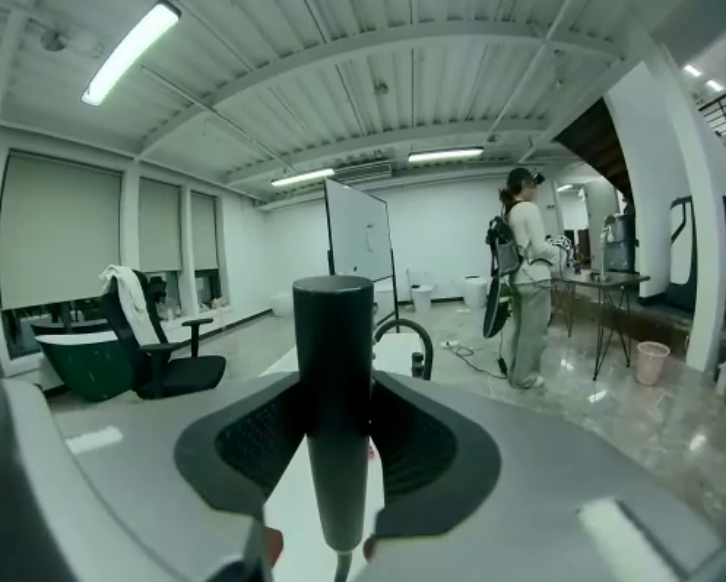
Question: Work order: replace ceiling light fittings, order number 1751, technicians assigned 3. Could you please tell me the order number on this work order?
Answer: The order number is 1751.

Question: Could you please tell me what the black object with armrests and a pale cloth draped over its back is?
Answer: An office chair.

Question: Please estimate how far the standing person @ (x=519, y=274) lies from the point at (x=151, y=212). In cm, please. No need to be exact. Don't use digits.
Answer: four hundred thirty-nine centimetres

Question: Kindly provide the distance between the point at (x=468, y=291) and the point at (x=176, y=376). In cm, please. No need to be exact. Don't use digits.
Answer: four hundred twenty-four centimetres

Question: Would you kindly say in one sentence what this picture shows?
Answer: The picture shows a gripper holding a dark cylinder in a white room, with a person standing by a table in the background.

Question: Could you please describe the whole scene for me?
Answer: A gripper holds a dark cylindrical object upright in the foreground of a bright room with white walls and a shiny floor. A person wearing a backpack and headgear stands at a table on the right, while an office chair sits near windows with lowered blinds on the left. A whiteboard on a stand is in the middle of the room.

